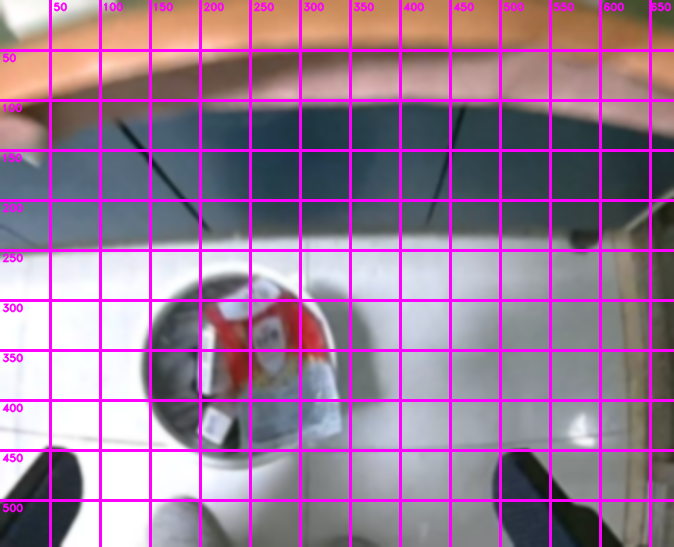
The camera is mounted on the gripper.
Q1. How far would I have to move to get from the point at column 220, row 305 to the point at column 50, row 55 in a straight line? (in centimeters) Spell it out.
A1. Forty-one centimetres.

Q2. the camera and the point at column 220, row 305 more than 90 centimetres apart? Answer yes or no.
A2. No.

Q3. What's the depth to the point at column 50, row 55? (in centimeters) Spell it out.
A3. Twenty-six centimetres.

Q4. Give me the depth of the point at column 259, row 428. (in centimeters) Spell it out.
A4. Fifty-eight centimetres.

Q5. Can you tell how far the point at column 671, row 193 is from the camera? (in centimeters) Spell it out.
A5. Sixty-two centimetres.

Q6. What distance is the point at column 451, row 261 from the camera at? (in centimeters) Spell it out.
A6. Eighty-seven centimetres.

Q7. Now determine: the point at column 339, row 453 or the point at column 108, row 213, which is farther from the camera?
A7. The point at column 339, row 453.

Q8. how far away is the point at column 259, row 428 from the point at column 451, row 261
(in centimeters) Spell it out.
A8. Forty-seven centimetres.

